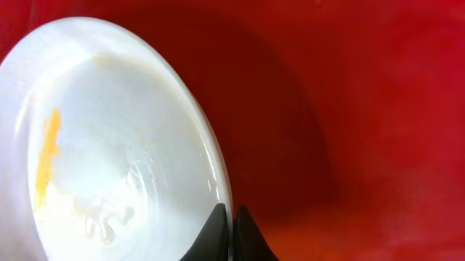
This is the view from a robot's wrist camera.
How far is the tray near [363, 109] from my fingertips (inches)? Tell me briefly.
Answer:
The tray near [363, 109] is 2.6 in away.
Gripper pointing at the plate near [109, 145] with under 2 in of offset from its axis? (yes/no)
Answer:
No.
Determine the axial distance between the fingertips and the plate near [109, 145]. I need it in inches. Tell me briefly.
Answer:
Approximately 1.4 in.
